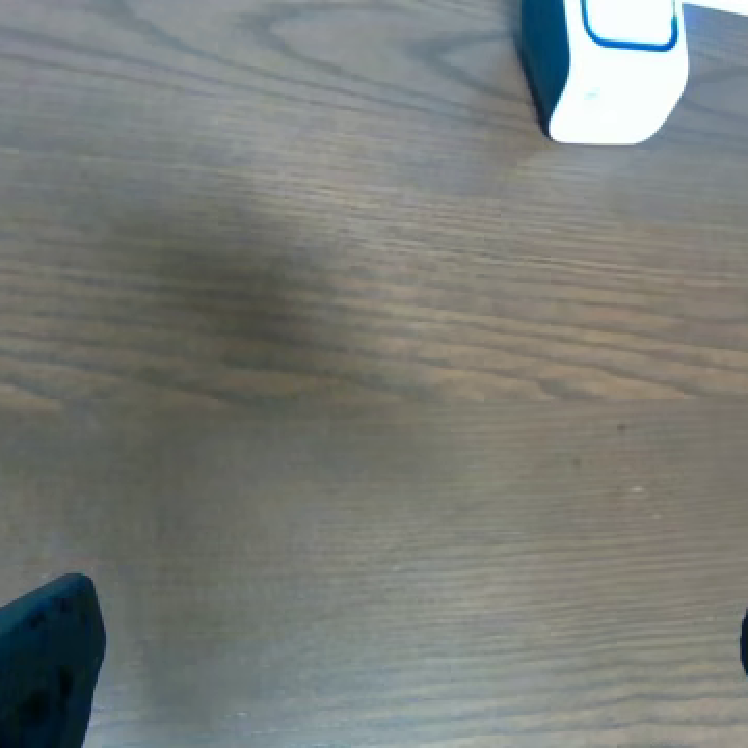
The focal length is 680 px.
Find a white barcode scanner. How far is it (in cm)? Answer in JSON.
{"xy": [605, 44], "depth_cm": 40.5}
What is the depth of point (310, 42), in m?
0.427
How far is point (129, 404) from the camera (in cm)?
31.2
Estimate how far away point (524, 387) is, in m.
0.377
